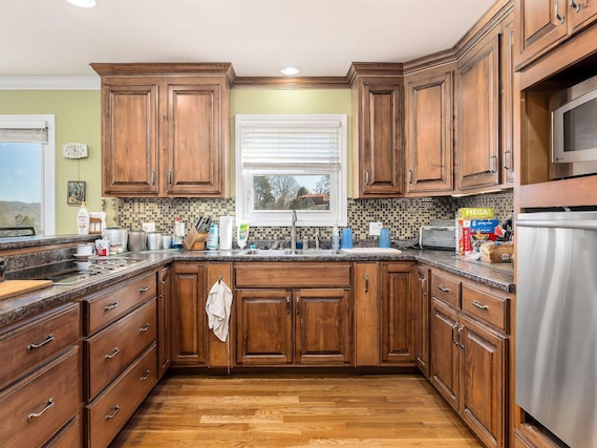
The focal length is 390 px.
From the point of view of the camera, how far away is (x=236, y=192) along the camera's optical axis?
3438 mm

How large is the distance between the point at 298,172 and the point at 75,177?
6.74 feet

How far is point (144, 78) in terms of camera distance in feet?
10.1

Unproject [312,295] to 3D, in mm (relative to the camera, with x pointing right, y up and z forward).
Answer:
(96, -514, 2795)

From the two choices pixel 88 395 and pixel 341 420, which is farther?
pixel 341 420

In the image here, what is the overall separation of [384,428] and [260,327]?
104 cm

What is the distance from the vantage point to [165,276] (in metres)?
2.62

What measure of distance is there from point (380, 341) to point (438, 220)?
1.11 m

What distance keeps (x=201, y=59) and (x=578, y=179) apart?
266cm

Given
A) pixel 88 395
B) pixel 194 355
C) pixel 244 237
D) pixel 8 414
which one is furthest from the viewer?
pixel 244 237

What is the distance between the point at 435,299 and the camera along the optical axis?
2.47m

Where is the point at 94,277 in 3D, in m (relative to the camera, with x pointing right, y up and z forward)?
(-0.92, -0.24, 1.71)

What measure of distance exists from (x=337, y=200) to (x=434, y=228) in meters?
0.86

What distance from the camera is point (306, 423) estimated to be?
218 cm

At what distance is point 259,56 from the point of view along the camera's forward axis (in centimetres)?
297

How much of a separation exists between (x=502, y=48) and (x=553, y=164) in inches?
44.4

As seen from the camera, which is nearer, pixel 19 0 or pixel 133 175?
pixel 19 0

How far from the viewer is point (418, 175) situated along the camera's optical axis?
10.2ft

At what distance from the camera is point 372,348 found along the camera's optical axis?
2.82 metres

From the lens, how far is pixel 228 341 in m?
2.76

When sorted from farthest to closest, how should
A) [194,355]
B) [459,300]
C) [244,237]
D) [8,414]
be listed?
[244,237]
[194,355]
[459,300]
[8,414]

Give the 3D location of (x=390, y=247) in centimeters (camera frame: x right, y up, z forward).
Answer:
(79, -20, 338)

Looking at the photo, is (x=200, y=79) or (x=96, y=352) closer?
(x=96, y=352)
